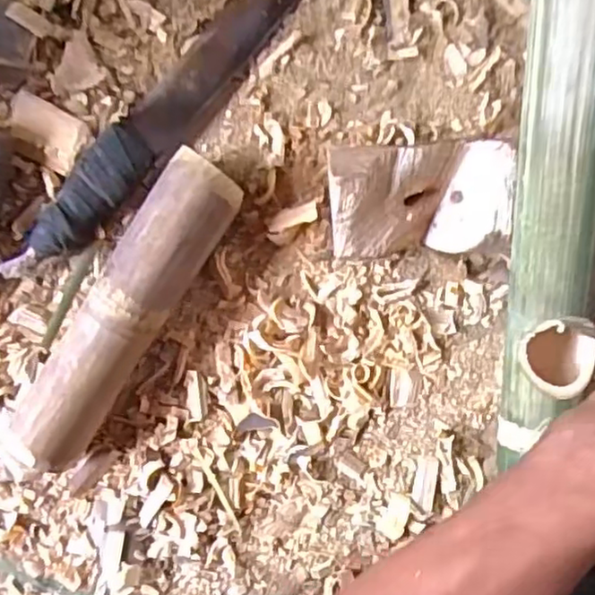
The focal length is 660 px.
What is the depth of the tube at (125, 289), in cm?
45.3
